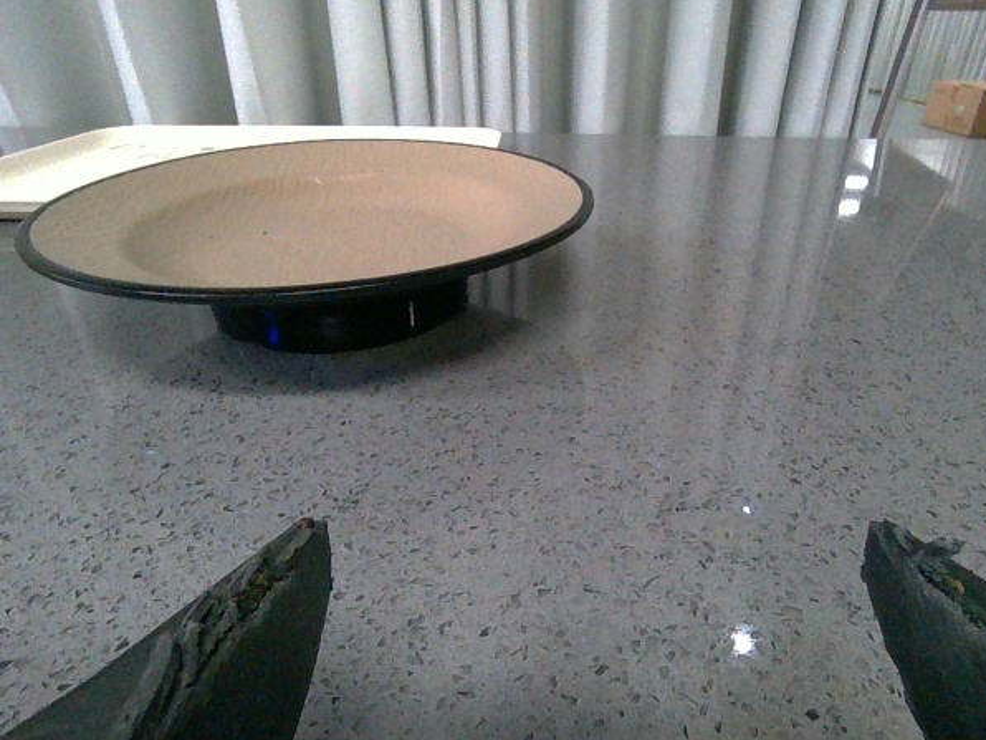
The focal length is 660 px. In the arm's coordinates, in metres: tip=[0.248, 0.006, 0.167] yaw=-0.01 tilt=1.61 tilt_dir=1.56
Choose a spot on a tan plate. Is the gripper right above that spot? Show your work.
Tan plate: at (303, 219)
Going straight down, the gripper lands at: (579, 731)
Offset right in the picture ~ -0.123 m
Offset up in the picture ~ 0.252 m
Picture right, in the arm's axes = (cos(yaw), sin(yaw)) = (cos(-0.01), sin(-0.01)) = (1.000, -0.010)
Picture up, in the arm's axes = (-sin(yaw), cos(yaw)) = (0.010, 1.000)
Move = offset right * picture right + offset up * picture up = -0.123 * (1.000, -0.010) + 0.252 * (0.010, 1.000) = (-0.120, 0.253) m
Goal = tip + move = (0.248, 0.006) + (-0.120, 0.253) = (0.128, 0.259) m
Distance to move = sqrt((-0.120)**2 + 0.253**2) = 0.280 m
Lined up (within 0.02 m)? 0.280 >= 0.02, so no
